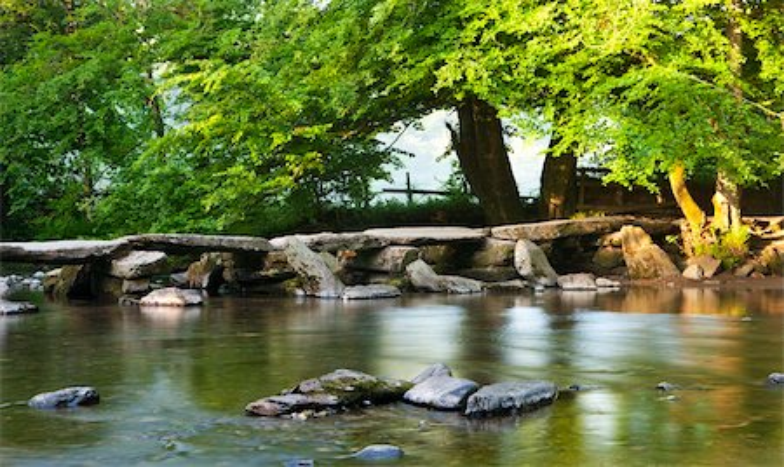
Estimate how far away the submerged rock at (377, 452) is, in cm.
443.4
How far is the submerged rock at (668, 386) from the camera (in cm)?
629.7
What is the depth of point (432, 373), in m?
6.312
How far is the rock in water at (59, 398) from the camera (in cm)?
580.5
